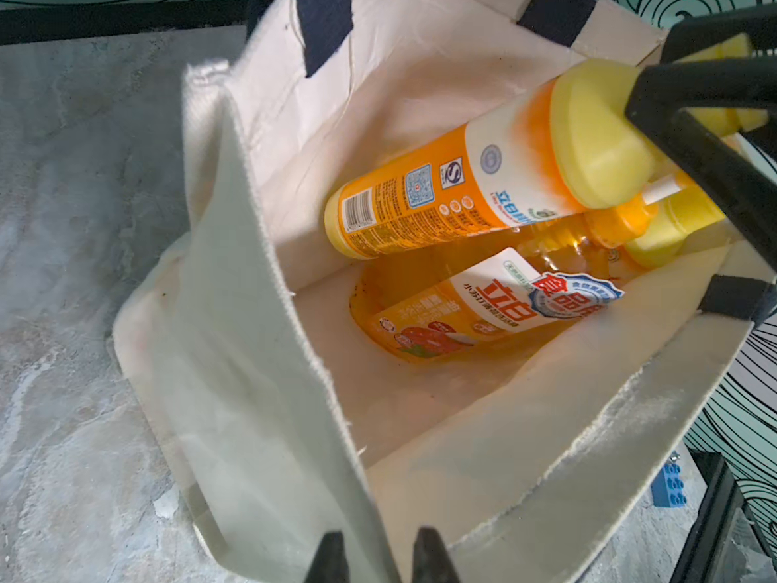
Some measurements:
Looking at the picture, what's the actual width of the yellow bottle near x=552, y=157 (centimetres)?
5.1 centimetres
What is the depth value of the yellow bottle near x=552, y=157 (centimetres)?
17.8 centimetres
